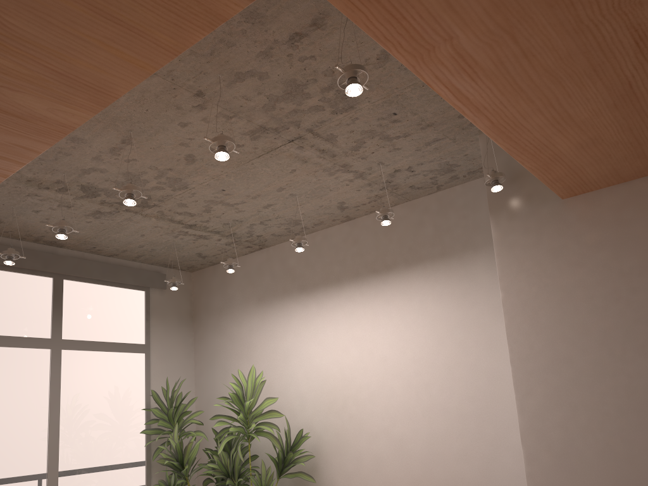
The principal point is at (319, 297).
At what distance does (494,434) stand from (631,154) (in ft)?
7.35

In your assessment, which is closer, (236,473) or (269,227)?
(236,473)

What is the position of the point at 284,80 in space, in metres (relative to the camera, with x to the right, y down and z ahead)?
(-0.19, -1.17, 3.01)

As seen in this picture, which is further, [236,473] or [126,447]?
[126,447]

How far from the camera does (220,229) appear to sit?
5.28 meters

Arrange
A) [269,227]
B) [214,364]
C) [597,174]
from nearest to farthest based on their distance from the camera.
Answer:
[597,174] → [269,227] → [214,364]

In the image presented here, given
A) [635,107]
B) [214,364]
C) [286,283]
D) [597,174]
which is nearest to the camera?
[635,107]

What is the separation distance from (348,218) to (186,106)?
2308 millimetres

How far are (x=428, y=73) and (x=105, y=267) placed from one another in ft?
15.2

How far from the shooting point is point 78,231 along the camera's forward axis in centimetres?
391

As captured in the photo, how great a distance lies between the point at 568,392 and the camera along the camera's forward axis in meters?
3.23

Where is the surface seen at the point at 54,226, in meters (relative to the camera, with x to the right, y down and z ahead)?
(-1.80, -0.48, 3.78)

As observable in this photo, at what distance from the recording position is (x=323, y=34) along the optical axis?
2.67m

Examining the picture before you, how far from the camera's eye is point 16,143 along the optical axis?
195 cm

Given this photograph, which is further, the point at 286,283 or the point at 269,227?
the point at 286,283

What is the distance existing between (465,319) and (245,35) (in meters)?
2.74

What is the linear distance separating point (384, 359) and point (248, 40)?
2962 mm

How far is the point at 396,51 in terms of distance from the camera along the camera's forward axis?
1870 millimetres

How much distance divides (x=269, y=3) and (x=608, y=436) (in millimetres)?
2808

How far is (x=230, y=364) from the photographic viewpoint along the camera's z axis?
6119 millimetres

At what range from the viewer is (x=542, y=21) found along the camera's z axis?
1774 mm

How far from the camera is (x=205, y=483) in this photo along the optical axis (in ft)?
19.0

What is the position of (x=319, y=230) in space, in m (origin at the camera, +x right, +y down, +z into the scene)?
(0.00, -0.66, 5.50)
